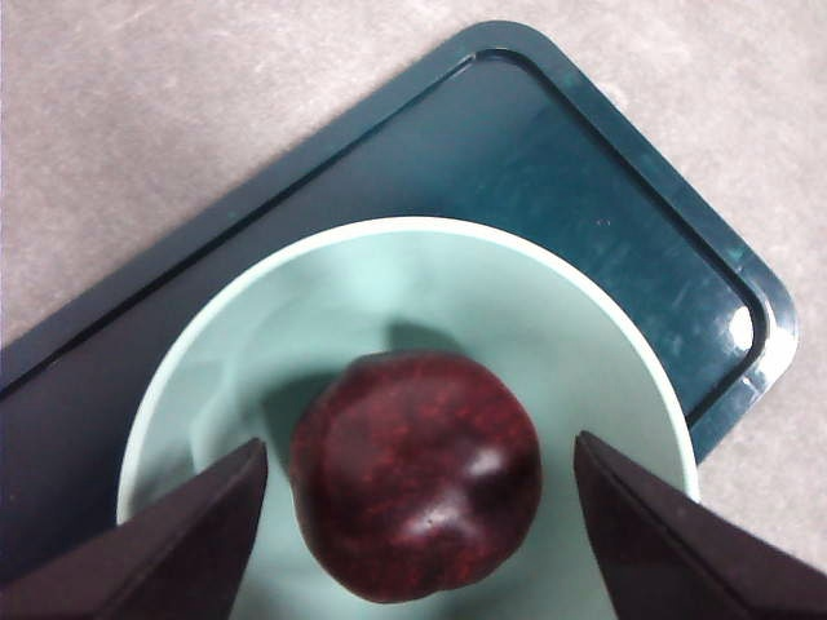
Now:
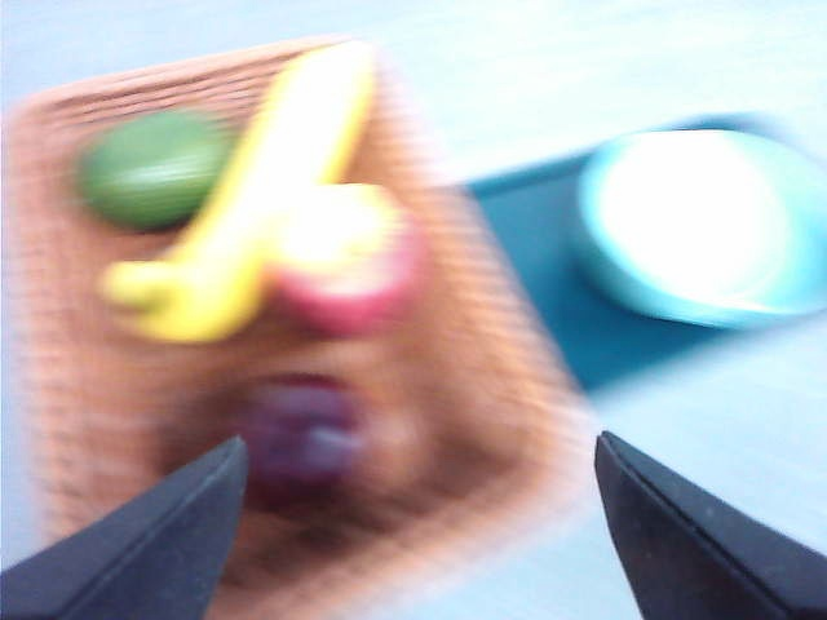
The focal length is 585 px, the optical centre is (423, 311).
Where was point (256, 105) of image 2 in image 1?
out of view
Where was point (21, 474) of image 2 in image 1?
out of view
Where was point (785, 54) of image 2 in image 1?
out of view
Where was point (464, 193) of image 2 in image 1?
out of view
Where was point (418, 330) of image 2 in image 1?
out of view
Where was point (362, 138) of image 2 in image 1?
out of view
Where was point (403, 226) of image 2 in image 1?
out of view
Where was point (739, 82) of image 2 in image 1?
out of view
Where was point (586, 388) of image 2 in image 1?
out of view
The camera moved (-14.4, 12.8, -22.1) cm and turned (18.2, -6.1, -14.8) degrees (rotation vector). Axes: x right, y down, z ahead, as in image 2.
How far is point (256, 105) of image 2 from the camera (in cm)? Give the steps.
Match in image 1: out of view, so can't triangulate
Estimated depth ~ 35.1 cm
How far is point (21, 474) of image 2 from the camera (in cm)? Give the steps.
Match in image 1: out of view, so can't triangulate
Estimated depth ~ 27.2 cm
